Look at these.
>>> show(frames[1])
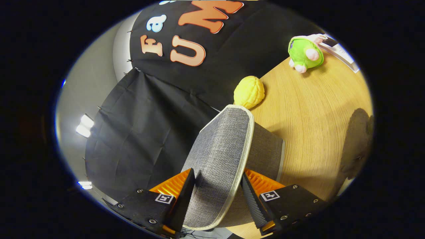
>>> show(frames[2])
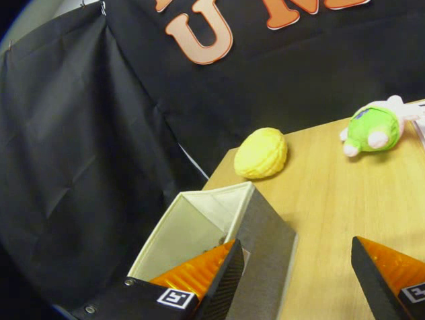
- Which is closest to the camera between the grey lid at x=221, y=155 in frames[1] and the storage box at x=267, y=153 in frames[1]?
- The grey lid.
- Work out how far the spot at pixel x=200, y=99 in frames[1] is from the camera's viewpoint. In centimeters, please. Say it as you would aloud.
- One hundred seven centimetres.
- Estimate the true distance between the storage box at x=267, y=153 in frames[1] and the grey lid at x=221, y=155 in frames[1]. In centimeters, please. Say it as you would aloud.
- Eleven centimetres.
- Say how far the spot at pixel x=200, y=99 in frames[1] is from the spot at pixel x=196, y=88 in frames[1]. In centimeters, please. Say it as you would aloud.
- Fourteen centimetres.
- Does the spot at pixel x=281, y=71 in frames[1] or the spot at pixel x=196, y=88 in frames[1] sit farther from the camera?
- The spot at pixel x=196, y=88 in frames[1].
